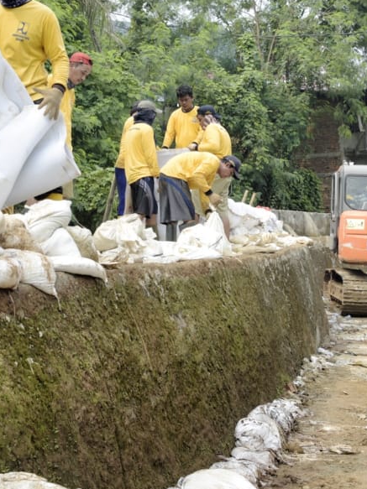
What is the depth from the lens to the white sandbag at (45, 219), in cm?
392.4
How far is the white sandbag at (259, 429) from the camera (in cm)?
523.8
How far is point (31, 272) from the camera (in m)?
3.31
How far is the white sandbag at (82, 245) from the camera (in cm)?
412.5
